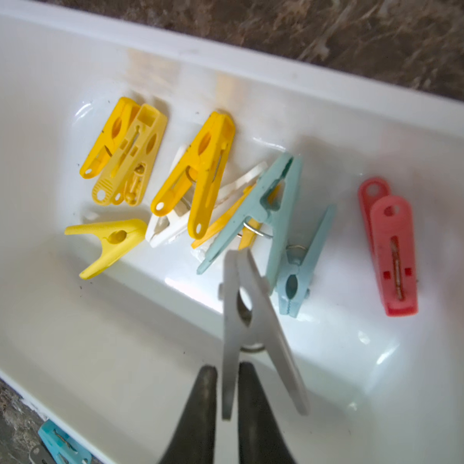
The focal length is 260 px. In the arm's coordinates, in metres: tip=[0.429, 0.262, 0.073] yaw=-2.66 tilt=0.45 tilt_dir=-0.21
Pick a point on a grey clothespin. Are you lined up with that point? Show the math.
Grey clothespin: at (230, 330)
Spot straight below the gripper: (227, 378)
Error right in the picture ≈ 0.002 m
Error up in the picture ≈ 0.021 m
Picture right, in the arm's axes = (cos(yaw), sin(yaw)) = (cos(-2.66), sin(-2.66)) = (-0.886, -0.463)
Picture up, in the arm's axes = (-sin(yaw), cos(yaw)) = (0.463, -0.886)
Move = error right * picture right + error up * picture up = 0.002 * (-0.886, -0.463) + 0.021 * (0.463, -0.886) = (0.008, -0.020) m
Target = tip + move = (0.429, 0.262) + (0.008, -0.020) = (0.437, 0.242) m
Length of the move = sqrt(0.008^2 + (-0.020)^2) = 0.022 m
Lined up (within 0.02 m)? 0.022 >= 0.02, so no
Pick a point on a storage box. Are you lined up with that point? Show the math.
Storage box: at (57, 341)
Spot straight below the gripper: (227, 378)
Error right in the picture ≈ -0.118 m
Error up in the picture ≈ -0.024 m, after correcting for the viewing angle (in raw pixels, the point is above the landing spot)
Picture right, in the arm's axes = (cos(yaw), sin(yaw)) = (cos(-2.66), sin(-2.66)) = (-0.886, -0.463)
Picture up, in the arm's axes = (-sin(yaw), cos(yaw)) = (0.463, -0.886)
Move = error right * picture right + error up * picture up = -0.118 * (-0.886, -0.463) + (-0.024) * (0.463, -0.886) = (0.093, 0.076) m
Target = tip + move = (0.429, 0.262) + (0.093, 0.076) = (0.522, 0.338) m
Length of the move = sqrt(0.093^2 + 0.076^2) = 0.120 m
Lined up (within 0.02 m)? 0.120 >= 0.02, so no
